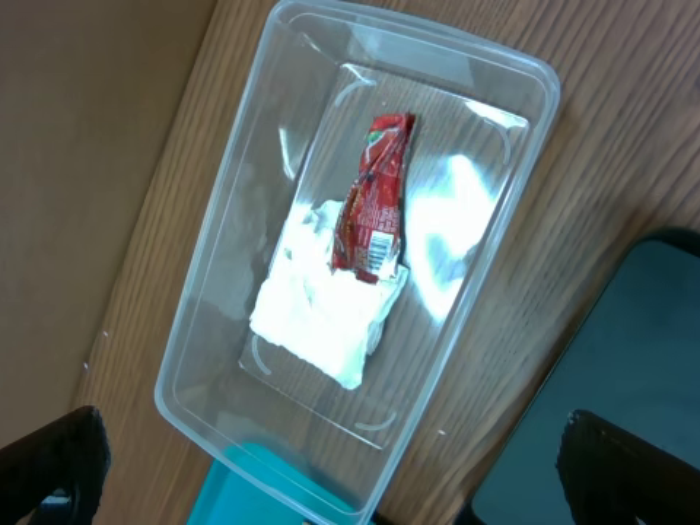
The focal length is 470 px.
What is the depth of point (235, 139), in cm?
32.3
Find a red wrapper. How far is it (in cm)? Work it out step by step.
Pixel: (376, 197)
Edges: (363, 280), (384, 116)
Apparent size = sqrt((384 - 363)**2 + (280 - 116)**2) = 165 px
Real size ~ 12.8 cm
Distance = focal length * real size / apparent size = 470 * 12.8 / 165 = 36.5 cm
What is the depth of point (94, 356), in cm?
52.9
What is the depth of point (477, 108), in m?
0.352
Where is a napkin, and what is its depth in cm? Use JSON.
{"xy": [323, 305], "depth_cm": 38.6}
